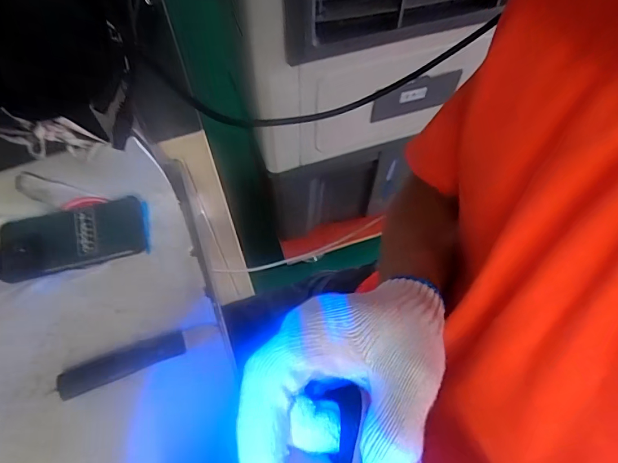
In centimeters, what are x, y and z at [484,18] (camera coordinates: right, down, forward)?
(29.6, -36.1, 68.4)

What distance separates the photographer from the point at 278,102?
755 mm

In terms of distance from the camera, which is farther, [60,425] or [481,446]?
[60,425]

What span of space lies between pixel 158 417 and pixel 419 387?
1.092 feet

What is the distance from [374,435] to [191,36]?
2.840 ft

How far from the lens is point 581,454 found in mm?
212

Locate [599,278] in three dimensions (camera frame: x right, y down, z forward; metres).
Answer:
(0.138, 0.022, 0.193)

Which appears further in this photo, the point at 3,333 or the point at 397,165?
the point at 397,165

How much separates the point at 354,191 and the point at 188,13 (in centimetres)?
58.8

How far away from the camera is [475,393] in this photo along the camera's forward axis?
0.26m

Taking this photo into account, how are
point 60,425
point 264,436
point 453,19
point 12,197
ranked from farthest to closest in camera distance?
point 453,19
point 12,197
point 60,425
point 264,436

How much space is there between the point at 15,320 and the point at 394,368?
45.9cm

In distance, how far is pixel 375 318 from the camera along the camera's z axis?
22.7 cm

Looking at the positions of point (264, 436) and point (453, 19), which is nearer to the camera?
point (264, 436)

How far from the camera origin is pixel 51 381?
0.44 metres

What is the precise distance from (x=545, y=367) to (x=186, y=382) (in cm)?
35.9

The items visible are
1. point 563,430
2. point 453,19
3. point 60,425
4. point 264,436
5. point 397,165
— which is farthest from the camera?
point 397,165

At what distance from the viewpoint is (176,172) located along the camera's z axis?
24.39 inches

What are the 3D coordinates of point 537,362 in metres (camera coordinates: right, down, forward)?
(0.127, 0.073, 0.225)

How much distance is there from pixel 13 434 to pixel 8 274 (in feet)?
0.59

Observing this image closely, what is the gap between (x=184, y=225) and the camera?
54.2 cm

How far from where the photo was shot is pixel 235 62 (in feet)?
3.15

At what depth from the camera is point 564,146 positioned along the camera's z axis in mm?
203
